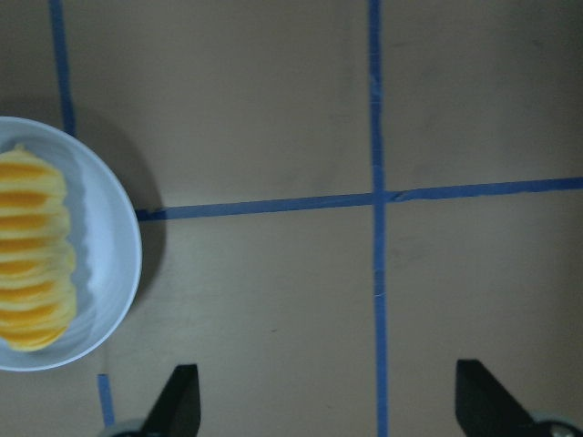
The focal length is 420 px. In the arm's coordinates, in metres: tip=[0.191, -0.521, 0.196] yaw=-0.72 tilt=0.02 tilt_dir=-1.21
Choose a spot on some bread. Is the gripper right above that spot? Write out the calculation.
Bread: at (33, 256)
Going straight down, the gripper lands at: (304, 263)
Offset right in the image ≈ -0.202 m
Offset up in the image ≈ 0.017 m
Image right, in the arm's axes = (cos(yaw), sin(yaw)) = (cos(-0.72), sin(-0.72)) = (0.752, -0.659)
Image up, in the arm's axes = (-sin(yaw), cos(yaw)) = (0.659, 0.752)
Move = offset right * image right + offset up * image up = -0.202 * (0.752, -0.659) + 0.017 * (0.659, 0.752) = (-0.141, 0.146) m
New position = tip + move = (0.191, -0.521) + (-0.141, 0.146) = (0.050, -0.375) m
Length of the move = sqrt((-0.141)^2 + 0.146^2) = 0.203 m
Lined up (within 0.02 m)? 0.203 >= 0.02, so no
